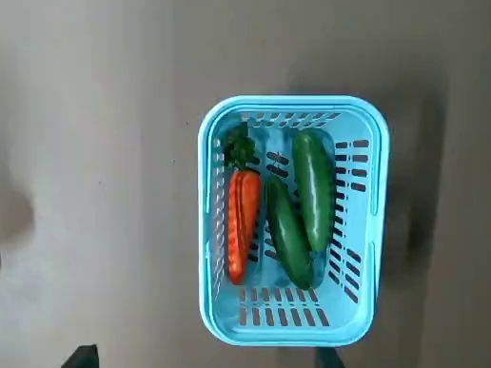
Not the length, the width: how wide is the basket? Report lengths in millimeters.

197 mm

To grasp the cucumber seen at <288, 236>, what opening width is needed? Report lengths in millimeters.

43 mm

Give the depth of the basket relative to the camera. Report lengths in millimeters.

477 mm

